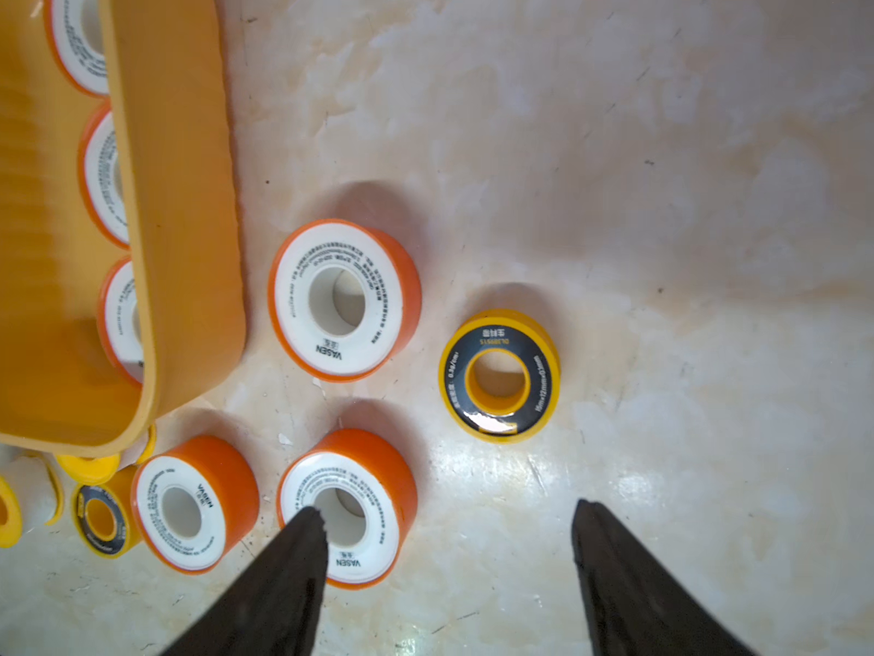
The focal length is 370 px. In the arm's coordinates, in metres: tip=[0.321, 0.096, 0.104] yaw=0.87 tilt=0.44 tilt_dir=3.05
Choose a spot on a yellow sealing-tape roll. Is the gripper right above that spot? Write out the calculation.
Yellow sealing-tape roll: pixel (501, 417)
Spot straight below the gripper: (497, 418)
Gap right in the image ~ 0.001 m
Gap up in the image ~ 0.000 m
Image right, in the arm's axes = (cos(yaw), sin(yaw)) = (cos(0.87), sin(0.87)) = (0.645, 0.764)
Image up, in the arm's axes = (-sin(yaw), cos(yaw)) = (-0.764, 0.645)
Move = gap right * image right + gap up * image up = 0.001 * (0.645, 0.764) + 0.000 * (-0.764, 0.645) = (0.001, 0.001) m
Target = tip + move = (0.321, 0.096) + (0.001, 0.001) = (0.322, 0.097) m
Distance to move = sqrt(0.001**2 + 0.001**2) = 0.001 m
Lined up (within 0.02 m)? 0.001 < 0.02, so yes
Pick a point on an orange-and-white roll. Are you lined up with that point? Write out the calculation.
Orange-and-white roll: pixel (352, 476)
Spot straight below the gripper: (497, 418)
Gap right in the image ~ -0.073 m
Gap up in the image ~ -0.035 m
Image right, in the arm's axes = (cos(yaw), sin(yaw)) = (cos(0.87), sin(0.87)) = (0.645, 0.764)
Image up, in the arm's axes = (-sin(yaw), cos(yaw)) = (-0.764, 0.645)
Move = gap right * image right + gap up * image up = -0.073 * (0.645, 0.764) + (-0.035) * (-0.764, 0.645) = (-0.020, -0.078) m
Target = tip + move = (0.321, 0.096) + (-0.020, -0.078) = (0.301, 0.018) m
Distance to move = sqrt((-0.020)**2 + (-0.078)**2) = 0.081 m
Lined up (within 0.02 m)? 0.081 >= 0.02, so no
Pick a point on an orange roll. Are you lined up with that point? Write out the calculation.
Orange roll: pixel (195, 490)
Spot straight below the gripper: (497, 418)
Gap right in the image ~ -0.175 m
Gap up in the image ~ -0.058 m
Image right, in the arm's axes = (cos(yaw), sin(yaw)) = (cos(0.87), sin(0.87)) = (0.645, 0.764)
Image up, in the arm's axes = (-sin(yaw), cos(yaw)) = (-0.764, 0.645)
Move = gap right * image right + gap up * image up = -0.175 * (0.645, 0.764) + (-0.058) * (-0.764, 0.645) = (-0.069, -0.171) m
Target = tip + move = (0.321, 0.096) + (-0.069, -0.171) = (0.252, -0.075) m
Distance to move = sqrt((-0.069)**2 + (-0.171)**2) = 0.184 m
Lined up (within 0.02 m)? 0.184 >= 0.02, so no
